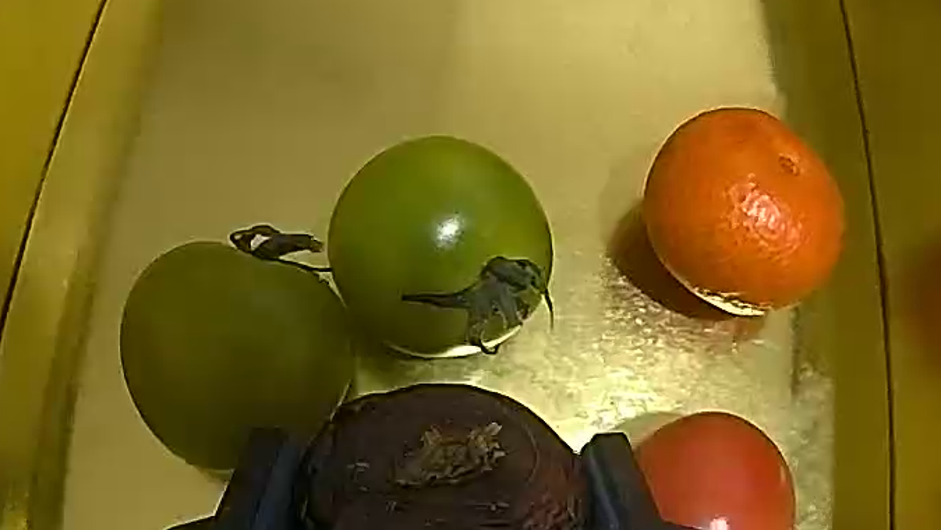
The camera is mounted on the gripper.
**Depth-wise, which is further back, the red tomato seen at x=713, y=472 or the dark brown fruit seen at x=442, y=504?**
the red tomato

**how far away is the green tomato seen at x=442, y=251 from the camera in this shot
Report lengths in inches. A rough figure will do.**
5 inches

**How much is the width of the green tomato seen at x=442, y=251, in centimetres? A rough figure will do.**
3 centimetres

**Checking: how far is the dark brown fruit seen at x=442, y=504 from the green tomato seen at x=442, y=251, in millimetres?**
42 millimetres

